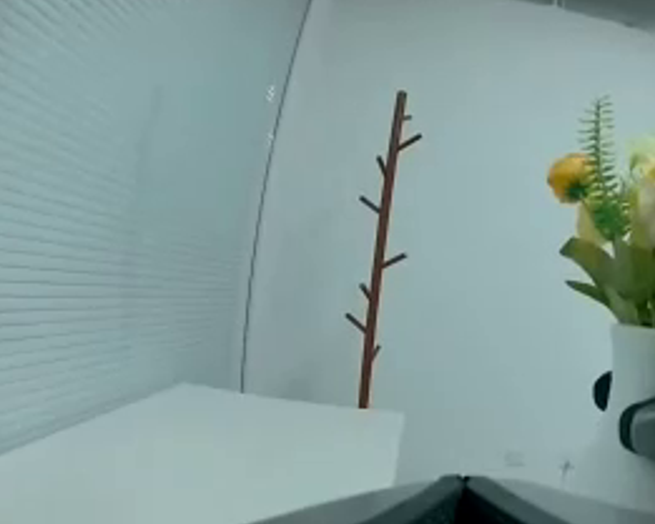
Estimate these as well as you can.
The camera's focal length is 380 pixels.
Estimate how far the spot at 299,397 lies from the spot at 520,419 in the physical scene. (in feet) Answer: 2.9
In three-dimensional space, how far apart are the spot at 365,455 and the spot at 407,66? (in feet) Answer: 5.0
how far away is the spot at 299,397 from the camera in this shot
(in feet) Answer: 4.9
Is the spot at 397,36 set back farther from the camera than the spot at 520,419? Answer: yes
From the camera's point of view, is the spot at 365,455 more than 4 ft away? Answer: no
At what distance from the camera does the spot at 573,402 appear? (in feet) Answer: 4.1
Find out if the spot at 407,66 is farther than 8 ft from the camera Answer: no
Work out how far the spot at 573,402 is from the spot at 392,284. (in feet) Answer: 2.9
